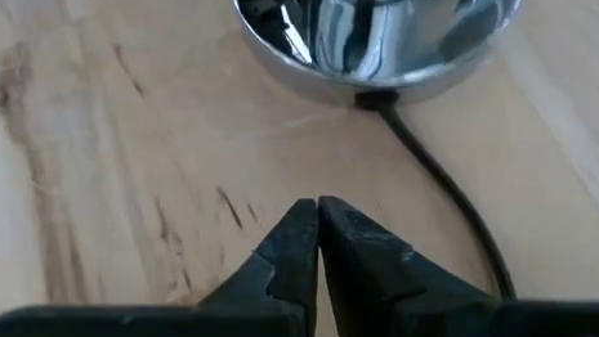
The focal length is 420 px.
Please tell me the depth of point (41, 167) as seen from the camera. ~14.3 cm
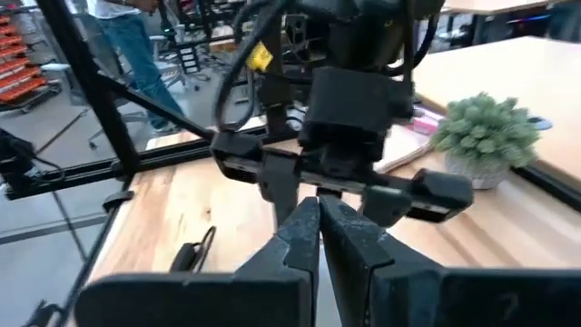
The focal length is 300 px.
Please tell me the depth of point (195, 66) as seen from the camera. ~211.5 cm
